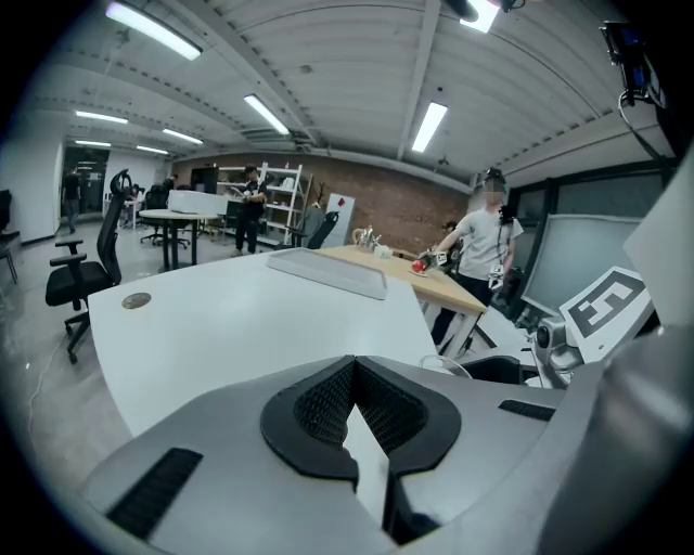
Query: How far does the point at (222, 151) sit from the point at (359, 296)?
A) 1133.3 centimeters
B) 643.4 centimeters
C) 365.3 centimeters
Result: B
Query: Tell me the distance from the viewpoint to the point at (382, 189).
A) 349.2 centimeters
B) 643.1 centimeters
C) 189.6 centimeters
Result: A
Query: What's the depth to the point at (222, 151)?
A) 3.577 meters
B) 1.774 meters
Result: A
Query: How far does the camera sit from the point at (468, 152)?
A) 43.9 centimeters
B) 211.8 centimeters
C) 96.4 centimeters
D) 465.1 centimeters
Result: B
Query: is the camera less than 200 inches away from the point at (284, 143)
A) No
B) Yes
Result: B
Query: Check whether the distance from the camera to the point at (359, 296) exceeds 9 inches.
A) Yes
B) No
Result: A
